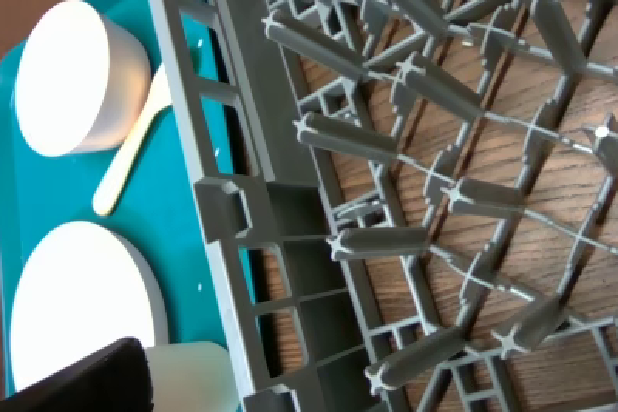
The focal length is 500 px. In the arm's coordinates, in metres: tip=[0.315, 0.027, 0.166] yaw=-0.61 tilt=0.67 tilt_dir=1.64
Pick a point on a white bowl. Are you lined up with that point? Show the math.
White bowl: pixel (84, 74)
Spot straight below the gripper: (542, 277)
Offset right in the picture ≈ -0.314 m
Offset up in the picture ≈ 0.134 m
Picture right, in the arm's axes = (cos(yaw), sin(yaw)) = (cos(-0.61), sin(-0.61)) = (0.820, -0.573)
Picture up, in the arm's axes = (-sin(yaw), cos(yaw)) = (0.573, 0.820)
Move = offset right · picture right + offset up · picture up = -0.314 · (0.820, -0.573) + 0.134 · (0.573, 0.820) = (-0.181, 0.290) m
Target = tip + move = (0.315, 0.027) + (-0.181, 0.290) = (0.134, 0.317) m
Distance to move = √((-0.181)² + 0.290²) = 0.342 m
Lined up (within 0.02 m)? 0.342 ≥ 0.02, so no
